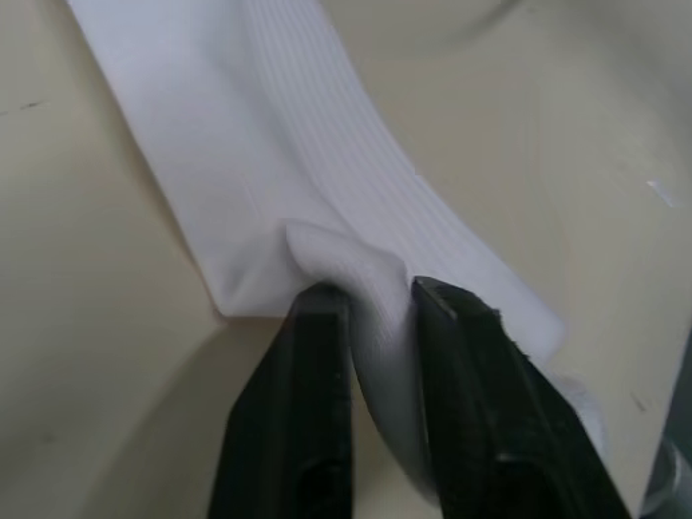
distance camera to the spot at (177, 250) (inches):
4.3
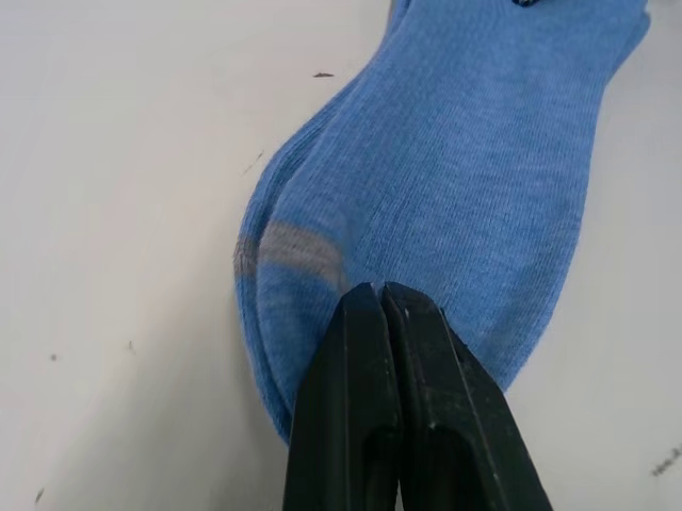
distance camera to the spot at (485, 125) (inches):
5.2
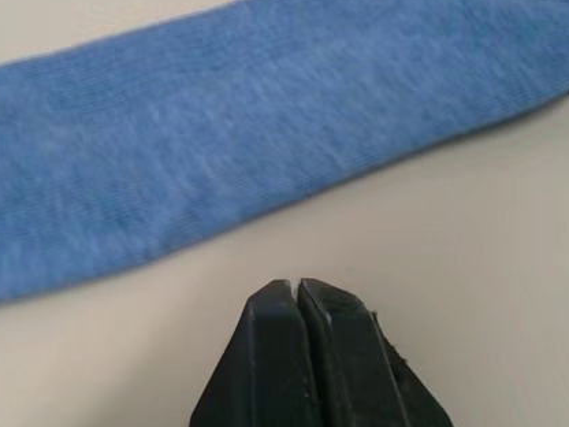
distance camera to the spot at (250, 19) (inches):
5.8
